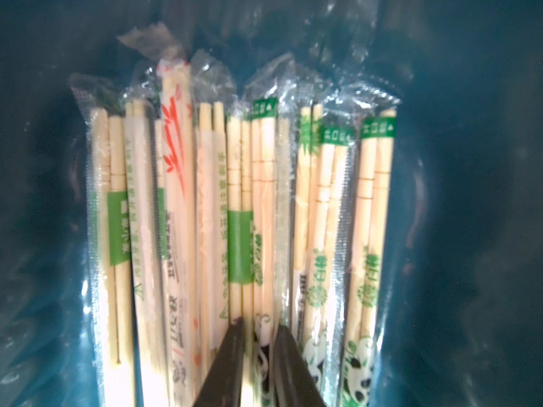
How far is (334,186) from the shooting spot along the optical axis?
8.6 cm

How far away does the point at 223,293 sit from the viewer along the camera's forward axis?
0.09 metres

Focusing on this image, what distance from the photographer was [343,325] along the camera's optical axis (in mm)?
93

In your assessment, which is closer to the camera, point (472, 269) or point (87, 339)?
point (472, 269)

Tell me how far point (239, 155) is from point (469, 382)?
3.89 inches

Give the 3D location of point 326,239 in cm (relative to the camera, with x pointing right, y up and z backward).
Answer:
(2.0, -1.2, -8.8)

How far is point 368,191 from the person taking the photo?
85 mm

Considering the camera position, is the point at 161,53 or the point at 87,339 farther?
the point at 87,339

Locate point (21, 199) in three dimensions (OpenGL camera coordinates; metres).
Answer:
(-0.082, 0.001, -0.073)

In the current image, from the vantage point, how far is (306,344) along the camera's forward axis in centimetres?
9.0

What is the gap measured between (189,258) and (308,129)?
0.195 ft

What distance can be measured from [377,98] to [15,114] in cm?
11.2

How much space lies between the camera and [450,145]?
0.258 ft

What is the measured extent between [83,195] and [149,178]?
2.9 cm

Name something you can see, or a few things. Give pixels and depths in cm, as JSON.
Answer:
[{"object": "paired disposable chopsticks", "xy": [238, 214], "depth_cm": 8.3}]

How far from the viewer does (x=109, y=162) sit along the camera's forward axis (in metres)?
0.09

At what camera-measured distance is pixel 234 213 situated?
83 mm
